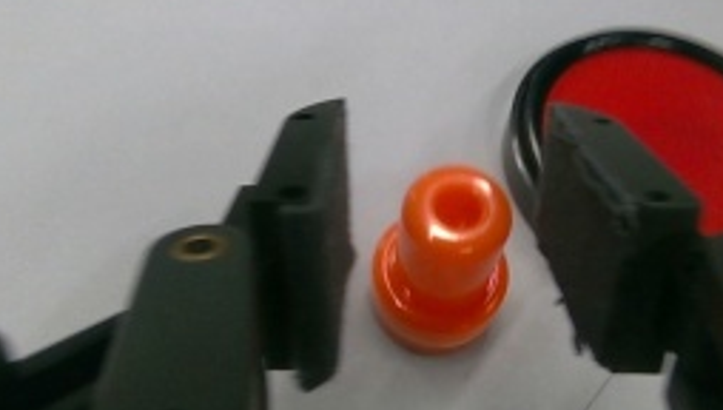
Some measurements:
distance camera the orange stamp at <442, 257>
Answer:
3.9 inches
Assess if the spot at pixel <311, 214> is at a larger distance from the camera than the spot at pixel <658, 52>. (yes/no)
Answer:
no
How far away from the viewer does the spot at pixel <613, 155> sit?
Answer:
3.3 inches
